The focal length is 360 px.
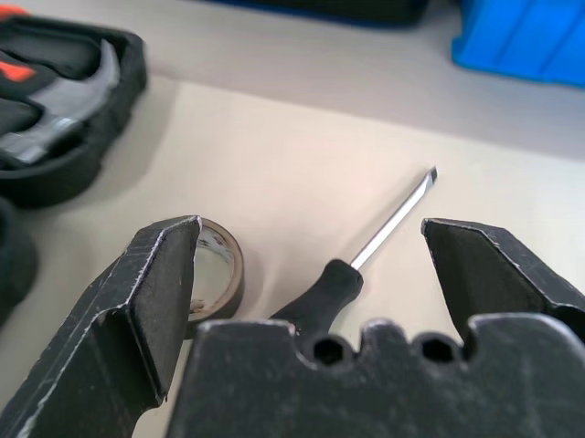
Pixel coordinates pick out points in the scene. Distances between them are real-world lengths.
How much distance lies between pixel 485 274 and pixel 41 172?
17.9 centimetres

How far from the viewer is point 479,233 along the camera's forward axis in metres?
0.077

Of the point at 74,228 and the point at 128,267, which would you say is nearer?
the point at 128,267

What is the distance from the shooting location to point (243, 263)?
0.156m

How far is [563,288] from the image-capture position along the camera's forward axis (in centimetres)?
6.1

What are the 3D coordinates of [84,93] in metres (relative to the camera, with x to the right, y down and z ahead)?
(-0.115, -0.069, 0.203)

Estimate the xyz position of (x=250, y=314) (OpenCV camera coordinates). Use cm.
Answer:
(-1.6, 4.3, 15.6)

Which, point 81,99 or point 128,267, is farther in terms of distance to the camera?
point 81,99

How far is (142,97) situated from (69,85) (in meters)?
0.045

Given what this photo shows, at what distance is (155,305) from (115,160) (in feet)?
0.540

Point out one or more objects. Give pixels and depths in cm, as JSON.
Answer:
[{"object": "screwdriver", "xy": [361, 260], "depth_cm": 17.7}]

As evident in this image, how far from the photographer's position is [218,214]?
0.188m

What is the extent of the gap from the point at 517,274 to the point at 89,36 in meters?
0.278

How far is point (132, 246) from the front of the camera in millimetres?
72

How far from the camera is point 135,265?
6.6 centimetres

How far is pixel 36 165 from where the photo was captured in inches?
6.84

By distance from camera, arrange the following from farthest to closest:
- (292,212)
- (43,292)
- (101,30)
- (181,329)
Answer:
1. (101,30)
2. (292,212)
3. (43,292)
4. (181,329)

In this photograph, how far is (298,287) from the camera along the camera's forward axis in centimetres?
16.6
